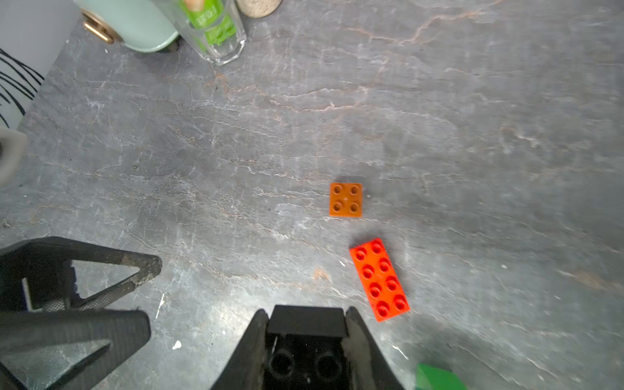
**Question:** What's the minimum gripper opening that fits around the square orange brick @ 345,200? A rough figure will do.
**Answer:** 3 centimeters

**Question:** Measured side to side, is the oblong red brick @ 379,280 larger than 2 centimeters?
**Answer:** Yes

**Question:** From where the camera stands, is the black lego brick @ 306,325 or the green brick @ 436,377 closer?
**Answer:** The black lego brick

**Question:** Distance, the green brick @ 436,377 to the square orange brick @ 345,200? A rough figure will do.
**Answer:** 16 centimeters

